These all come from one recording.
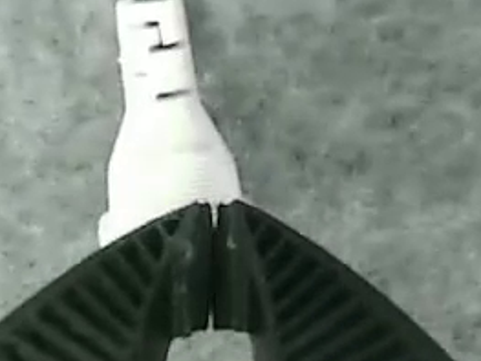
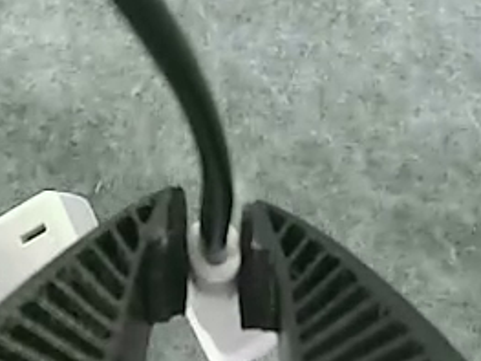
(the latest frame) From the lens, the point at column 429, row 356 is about 3.8 in away.
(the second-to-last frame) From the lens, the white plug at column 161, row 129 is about 4.8 in away.
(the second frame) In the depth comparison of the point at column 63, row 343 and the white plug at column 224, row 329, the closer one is the point at column 63, row 343.
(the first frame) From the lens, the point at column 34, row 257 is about 5.4 in away.
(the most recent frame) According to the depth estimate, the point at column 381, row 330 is 4.0 in from the camera.
